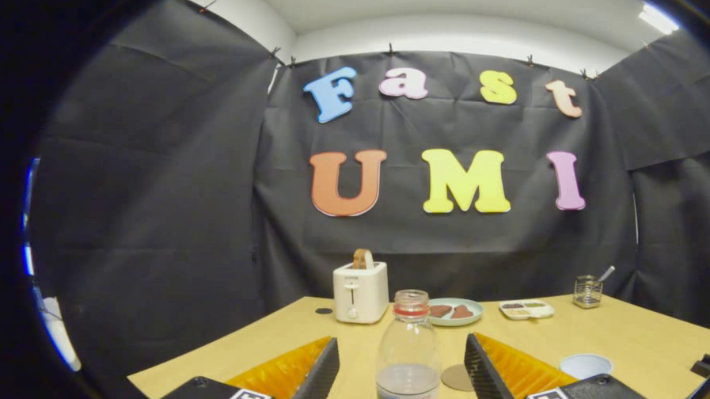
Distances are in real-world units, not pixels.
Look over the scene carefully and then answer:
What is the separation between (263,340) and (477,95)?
1.342 meters

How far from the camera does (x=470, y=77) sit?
108.5 centimetres

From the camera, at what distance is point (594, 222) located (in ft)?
2.486

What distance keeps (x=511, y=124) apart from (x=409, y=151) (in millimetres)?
503

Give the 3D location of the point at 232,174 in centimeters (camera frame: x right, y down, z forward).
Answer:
(-50.9, -13.4, 99.0)

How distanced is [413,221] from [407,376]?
0.804m

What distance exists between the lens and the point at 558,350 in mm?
294

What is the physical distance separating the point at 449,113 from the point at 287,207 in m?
0.833

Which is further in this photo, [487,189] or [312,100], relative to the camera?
[312,100]

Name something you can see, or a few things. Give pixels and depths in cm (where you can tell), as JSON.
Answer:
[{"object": "pale green plate", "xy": [454, 312], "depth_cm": 61.3}, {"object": "round brown coaster", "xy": [456, 377], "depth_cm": 28.9}, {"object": "bottle", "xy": [408, 376], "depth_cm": 14.9}, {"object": "wooden counter", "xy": [647, 344]}, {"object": "white cup", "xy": [585, 365]}, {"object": "small divided tray", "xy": [525, 309], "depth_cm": 54.7}]

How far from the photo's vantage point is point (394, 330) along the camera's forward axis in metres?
0.183

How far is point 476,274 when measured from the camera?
0.822 metres

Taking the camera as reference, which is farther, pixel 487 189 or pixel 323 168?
pixel 323 168

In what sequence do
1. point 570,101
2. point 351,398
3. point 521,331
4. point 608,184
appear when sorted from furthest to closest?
1. point 570,101
2. point 608,184
3. point 521,331
4. point 351,398

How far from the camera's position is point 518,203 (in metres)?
0.863

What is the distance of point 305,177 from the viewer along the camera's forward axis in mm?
1095

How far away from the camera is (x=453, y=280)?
0.834m

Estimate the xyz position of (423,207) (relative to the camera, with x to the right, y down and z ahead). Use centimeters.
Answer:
(25.1, 3.2, 93.9)
